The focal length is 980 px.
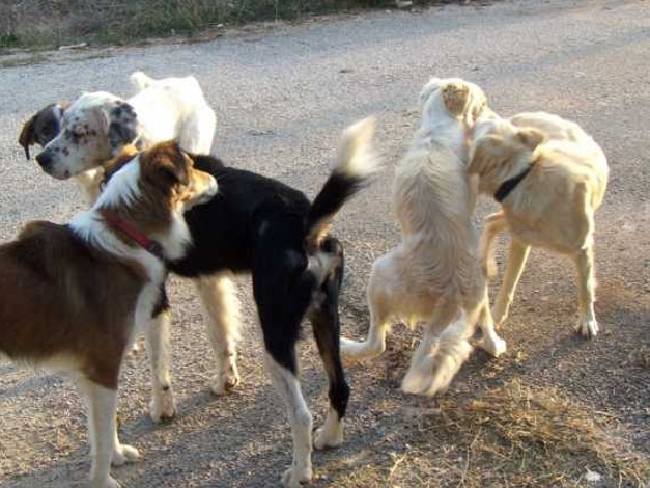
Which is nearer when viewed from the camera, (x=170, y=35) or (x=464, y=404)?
(x=464, y=404)

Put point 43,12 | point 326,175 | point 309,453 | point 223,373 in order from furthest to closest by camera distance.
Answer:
point 43,12 > point 326,175 > point 223,373 > point 309,453

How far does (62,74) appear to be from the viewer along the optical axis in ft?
30.7

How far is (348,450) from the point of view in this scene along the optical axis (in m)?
4.15

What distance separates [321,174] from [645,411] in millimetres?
3177

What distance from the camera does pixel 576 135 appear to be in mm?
5162

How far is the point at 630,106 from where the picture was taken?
8.16 m

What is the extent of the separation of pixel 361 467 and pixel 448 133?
1.78 m

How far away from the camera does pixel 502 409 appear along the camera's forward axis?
4.32 m

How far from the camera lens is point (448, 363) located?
3965mm

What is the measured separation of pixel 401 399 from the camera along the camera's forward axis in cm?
448

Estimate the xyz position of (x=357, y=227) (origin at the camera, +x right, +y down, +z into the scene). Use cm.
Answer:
(20, -10, 613)

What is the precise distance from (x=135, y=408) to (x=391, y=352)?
1265mm

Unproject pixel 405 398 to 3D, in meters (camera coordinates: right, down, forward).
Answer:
(0.37, 0.70, 4.48)

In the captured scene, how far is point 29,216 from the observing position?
6.42 m

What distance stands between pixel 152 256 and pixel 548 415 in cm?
183

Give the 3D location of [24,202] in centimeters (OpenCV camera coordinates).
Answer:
(-204, -28, 662)

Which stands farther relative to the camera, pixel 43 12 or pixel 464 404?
pixel 43 12

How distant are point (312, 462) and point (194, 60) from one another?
21.0 ft

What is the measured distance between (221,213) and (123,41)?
23.2 ft

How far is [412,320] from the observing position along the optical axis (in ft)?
14.7

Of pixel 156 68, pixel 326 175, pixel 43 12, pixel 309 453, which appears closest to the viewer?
pixel 309 453
